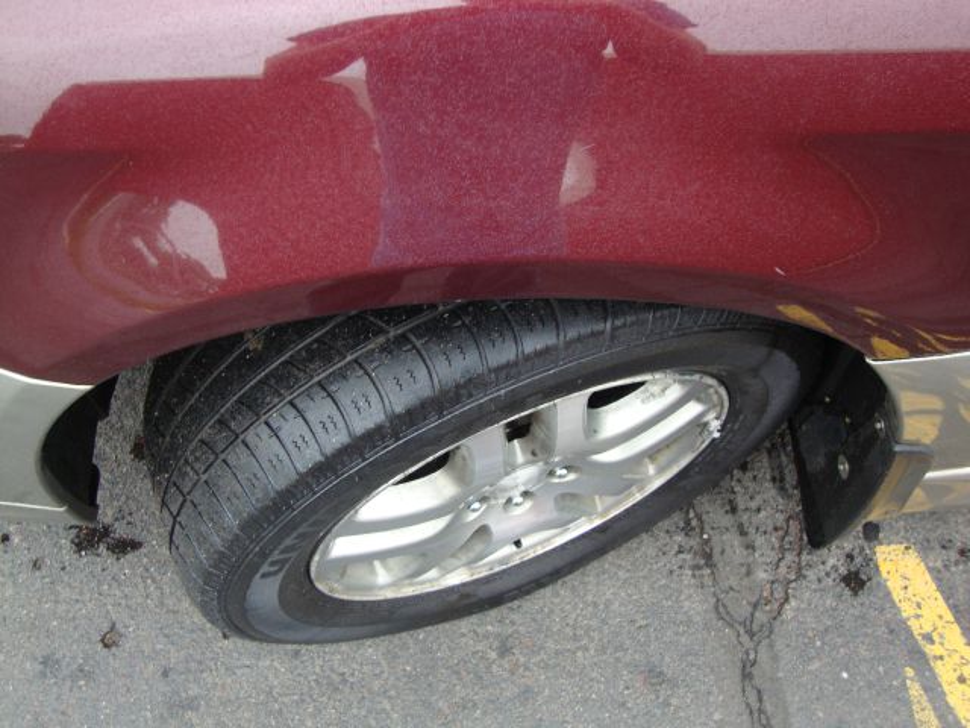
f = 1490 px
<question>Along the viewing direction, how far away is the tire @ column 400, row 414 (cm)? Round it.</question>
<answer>about 126 cm</answer>
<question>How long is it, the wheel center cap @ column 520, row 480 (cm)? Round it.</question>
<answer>about 6 cm</answer>
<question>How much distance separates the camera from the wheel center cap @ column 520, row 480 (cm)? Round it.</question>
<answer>about 149 cm</answer>
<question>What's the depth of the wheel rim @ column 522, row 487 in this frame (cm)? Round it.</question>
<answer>about 151 cm</answer>
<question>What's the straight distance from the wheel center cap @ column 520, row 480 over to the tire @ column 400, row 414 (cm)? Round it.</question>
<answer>about 27 cm</answer>
